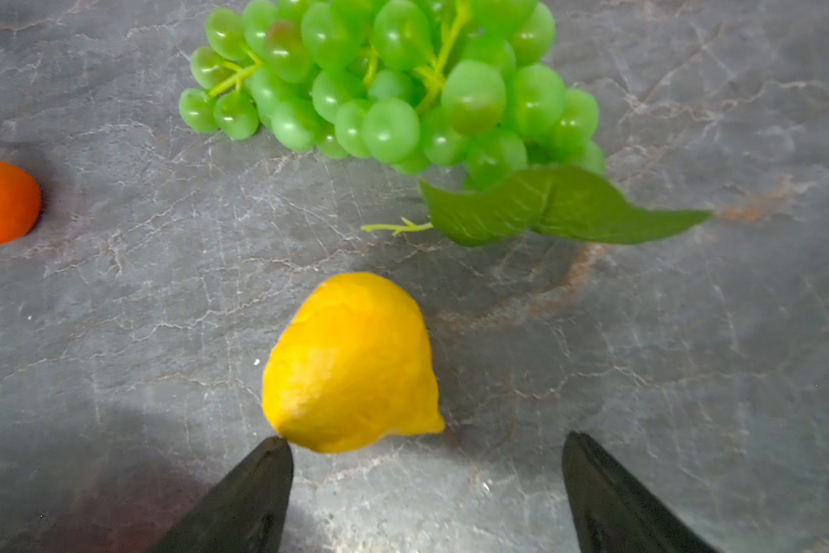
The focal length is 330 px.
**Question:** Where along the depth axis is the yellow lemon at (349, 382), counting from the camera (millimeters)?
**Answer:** 91mm

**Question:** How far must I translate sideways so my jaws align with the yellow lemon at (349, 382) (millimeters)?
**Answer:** Left 20mm

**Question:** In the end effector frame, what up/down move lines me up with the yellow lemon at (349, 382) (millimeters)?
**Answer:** Up 19mm

